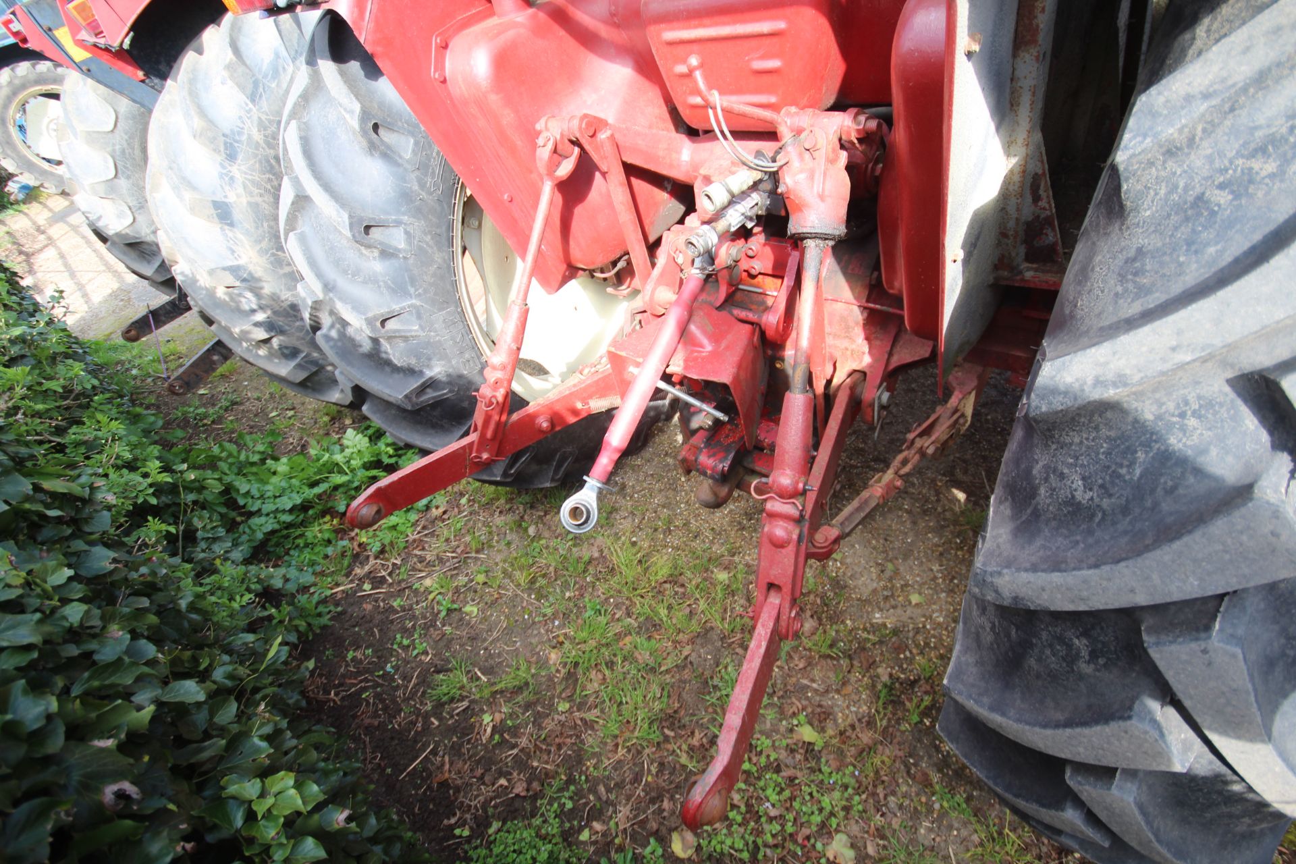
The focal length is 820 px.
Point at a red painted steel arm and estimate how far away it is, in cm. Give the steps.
Location: (460, 452)
Opposite edges: (346, 520), (613, 380)
Apparent span = sqrt((613 - 346)^2 + (520 - 380)^2) = 301 px
True span: about 58.0 cm
Depth = focal length * true span / apparent span = 820 * 58.0 / 301 = 158.0 cm
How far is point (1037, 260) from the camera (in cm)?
128.4
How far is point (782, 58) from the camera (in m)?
1.290
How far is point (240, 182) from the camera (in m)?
1.894
